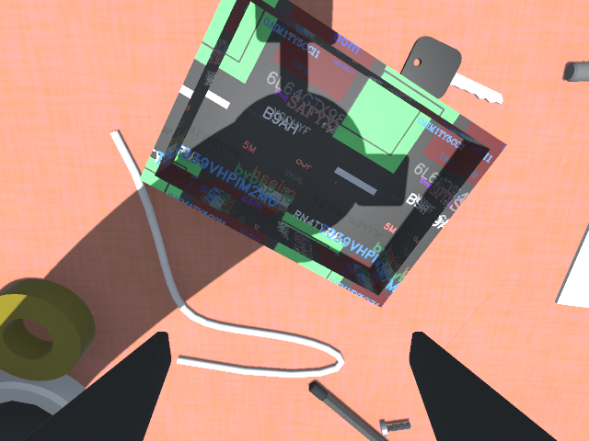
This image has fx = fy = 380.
Query: Depth ordering question: the spot at (69, 309) in front of the key seen at (442, 71) relative to the camera?
Result: Nope.
Query: what is distance between the bolt seen at (393, 427) and the key seen at (442, 71)
Result: 25.1 centimetres.
Query: Looking at this photo, what's the depth of the bolt seen at (393, 427)?
Result: 28.7 centimetres.
Query: what depth is the spot at (145, 212) at
Result: 23.6 centimetres.
Query: What's the depth to the spot at (167, 20)?
Result: 19.9 centimetres.
Query: Which sits closer to the camera, the pencil seen at (342, 412) or the tray seen at (316, 148), in this frame?
Result: The tray.
Query: Need depth of the spot at (306, 422) from the camera.
Result: 29.4 centimetres.
